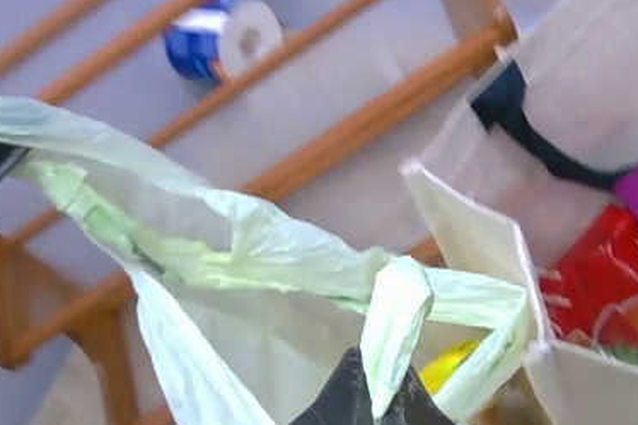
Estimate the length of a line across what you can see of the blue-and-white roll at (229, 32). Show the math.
True size ≈ 13.8 cm
Opposite edges: (172, 67), (270, 8)
Apparent size = √((270 − 172)² + (67 − 8)²) = 114 px
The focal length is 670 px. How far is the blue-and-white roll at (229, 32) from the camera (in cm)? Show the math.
Distance from the camera = focal length × true size ÷ apparent size = 670 × 13.8 ÷ 114 = 81.1 cm
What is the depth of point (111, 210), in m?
0.32
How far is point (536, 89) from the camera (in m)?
0.39
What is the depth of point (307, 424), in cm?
9.9
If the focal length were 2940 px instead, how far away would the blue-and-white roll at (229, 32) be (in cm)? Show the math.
Distance from the camera = focal length × true size ÷ apparent size = 2940 × 13.8 ÷ 114 = 355.9 cm
